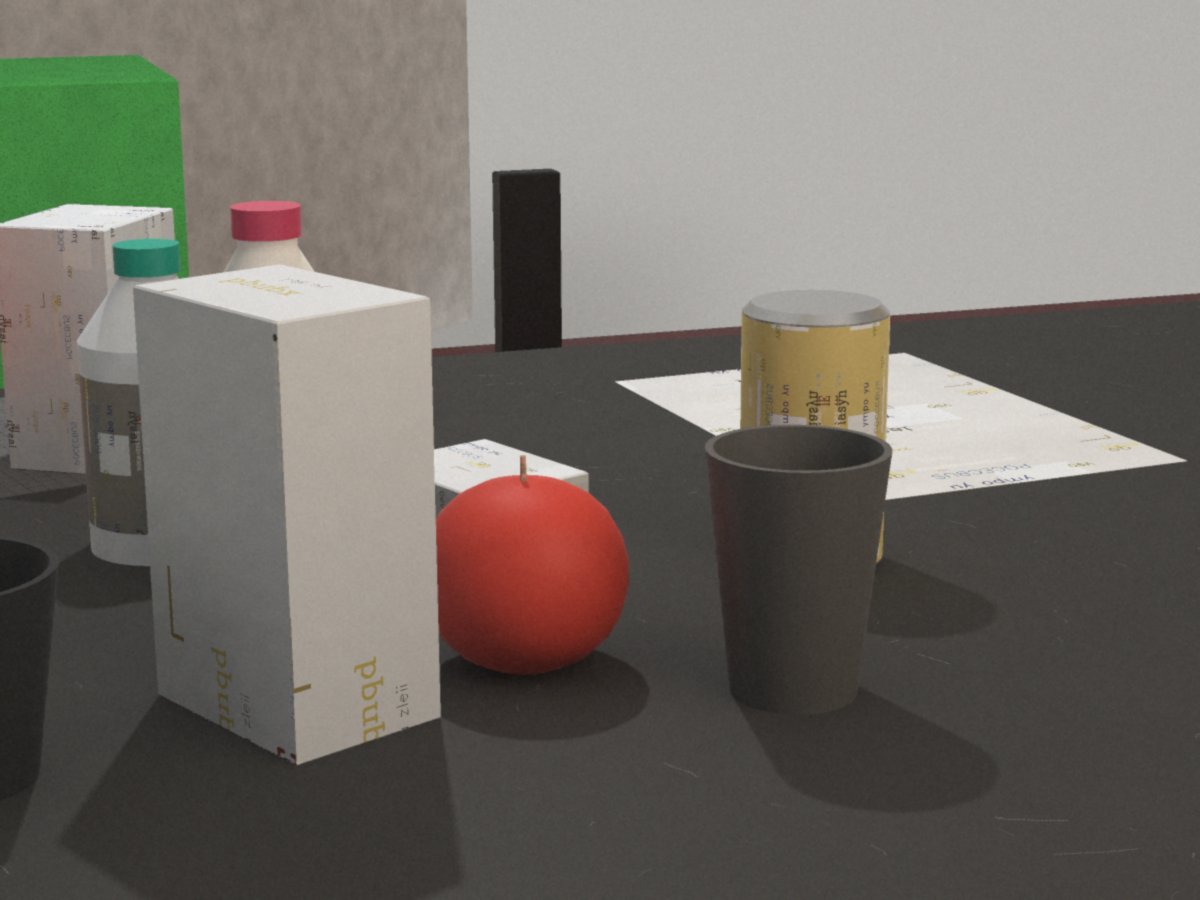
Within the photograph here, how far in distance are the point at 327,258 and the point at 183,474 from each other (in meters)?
4.878

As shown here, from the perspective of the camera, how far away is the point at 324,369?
72.1cm

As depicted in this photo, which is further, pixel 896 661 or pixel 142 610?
pixel 142 610

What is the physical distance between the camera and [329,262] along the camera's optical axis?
220.27 inches

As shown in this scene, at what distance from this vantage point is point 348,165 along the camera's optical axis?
5622 mm

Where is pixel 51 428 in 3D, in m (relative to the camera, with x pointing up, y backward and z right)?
(0.011, -1.115, -0.291)

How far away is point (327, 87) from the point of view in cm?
549.4

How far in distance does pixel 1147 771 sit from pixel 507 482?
263 millimetres

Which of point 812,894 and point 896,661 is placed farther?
point 896,661

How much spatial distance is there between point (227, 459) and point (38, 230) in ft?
1.303

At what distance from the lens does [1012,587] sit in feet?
3.062

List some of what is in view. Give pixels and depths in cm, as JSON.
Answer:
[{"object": "box", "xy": [291, 505], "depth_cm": 72.3}]

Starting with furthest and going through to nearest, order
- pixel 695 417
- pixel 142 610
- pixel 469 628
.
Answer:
pixel 695 417, pixel 142 610, pixel 469 628

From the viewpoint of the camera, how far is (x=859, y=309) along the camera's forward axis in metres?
0.921

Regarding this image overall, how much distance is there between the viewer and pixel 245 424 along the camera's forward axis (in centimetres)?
73.0

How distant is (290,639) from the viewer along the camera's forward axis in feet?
2.407

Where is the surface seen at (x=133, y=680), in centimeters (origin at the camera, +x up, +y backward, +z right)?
(-9.1, -82.8, -18.4)

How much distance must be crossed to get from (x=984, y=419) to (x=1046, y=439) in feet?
0.175
